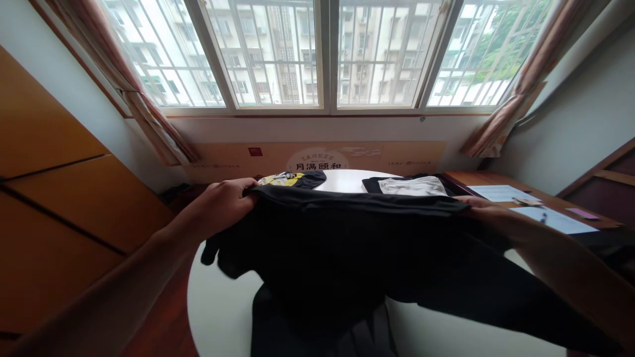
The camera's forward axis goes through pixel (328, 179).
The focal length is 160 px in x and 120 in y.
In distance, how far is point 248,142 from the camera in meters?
1.33

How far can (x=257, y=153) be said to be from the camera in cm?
139.7

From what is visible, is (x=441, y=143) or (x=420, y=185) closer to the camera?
(x=420, y=185)

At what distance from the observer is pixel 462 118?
130.9cm

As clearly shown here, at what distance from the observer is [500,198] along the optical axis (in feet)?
3.20

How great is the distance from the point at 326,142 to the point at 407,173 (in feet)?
3.04

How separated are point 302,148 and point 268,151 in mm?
306

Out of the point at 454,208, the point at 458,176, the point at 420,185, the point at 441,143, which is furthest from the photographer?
the point at 441,143

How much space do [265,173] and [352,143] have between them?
0.94 meters

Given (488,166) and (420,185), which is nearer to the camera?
(420,185)

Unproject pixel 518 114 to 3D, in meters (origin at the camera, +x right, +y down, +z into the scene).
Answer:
(1.424, -0.644, 1.190)

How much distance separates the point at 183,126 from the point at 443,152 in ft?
7.27

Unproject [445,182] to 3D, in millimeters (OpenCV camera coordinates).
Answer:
(932, 31, 1264)

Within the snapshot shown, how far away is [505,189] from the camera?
1.07m

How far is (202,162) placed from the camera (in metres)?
1.44

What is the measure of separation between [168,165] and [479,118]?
103.10 inches

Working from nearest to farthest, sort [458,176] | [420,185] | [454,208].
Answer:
[454,208], [420,185], [458,176]

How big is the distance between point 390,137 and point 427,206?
1.34 meters

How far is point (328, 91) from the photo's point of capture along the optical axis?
3.781ft

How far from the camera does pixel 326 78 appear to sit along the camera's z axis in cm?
110.0

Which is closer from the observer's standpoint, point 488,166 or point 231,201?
point 231,201

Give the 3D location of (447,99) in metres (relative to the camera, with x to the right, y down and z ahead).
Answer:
(1.243, -1.102, 1.654)

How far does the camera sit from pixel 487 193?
104.4cm
